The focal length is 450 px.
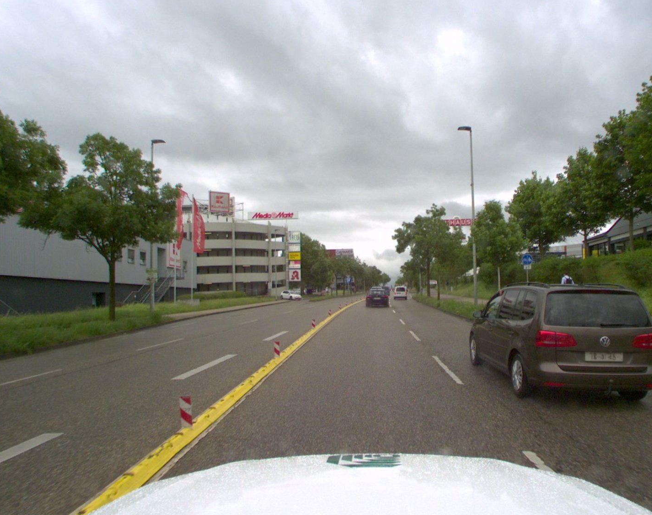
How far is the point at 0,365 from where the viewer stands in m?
11.1

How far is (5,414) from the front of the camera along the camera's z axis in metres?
6.01

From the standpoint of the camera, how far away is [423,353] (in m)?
10.1

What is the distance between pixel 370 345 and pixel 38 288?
3423 cm

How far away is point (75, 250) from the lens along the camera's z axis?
41334mm

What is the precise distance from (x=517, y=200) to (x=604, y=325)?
46652 mm

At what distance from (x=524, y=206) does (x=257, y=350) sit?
1653 inches

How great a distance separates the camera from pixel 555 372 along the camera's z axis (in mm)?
4979

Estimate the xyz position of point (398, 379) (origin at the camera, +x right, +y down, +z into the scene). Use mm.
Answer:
(1227, 2002, 7249)

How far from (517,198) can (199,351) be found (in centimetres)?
4455

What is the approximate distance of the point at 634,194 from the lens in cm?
2869

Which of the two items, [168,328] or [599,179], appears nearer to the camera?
[168,328]

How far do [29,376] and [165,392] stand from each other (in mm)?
4172

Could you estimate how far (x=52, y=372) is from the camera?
9552 mm

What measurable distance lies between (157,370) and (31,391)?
212 cm

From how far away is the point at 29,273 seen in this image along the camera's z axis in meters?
35.6

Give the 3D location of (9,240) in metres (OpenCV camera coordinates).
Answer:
(-22.44, -1.09, 33.96)

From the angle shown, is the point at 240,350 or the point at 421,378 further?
the point at 240,350

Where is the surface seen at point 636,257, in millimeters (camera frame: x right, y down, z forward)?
(16924, 15, 23141)

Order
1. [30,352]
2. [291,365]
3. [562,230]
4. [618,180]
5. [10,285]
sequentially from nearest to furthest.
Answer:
[291,365]
[30,352]
[618,180]
[10,285]
[562,230]

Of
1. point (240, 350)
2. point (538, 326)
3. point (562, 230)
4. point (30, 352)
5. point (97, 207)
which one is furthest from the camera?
point (562, 230)

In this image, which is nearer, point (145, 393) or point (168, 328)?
point (145, 393)

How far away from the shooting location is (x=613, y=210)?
32119 millimetres
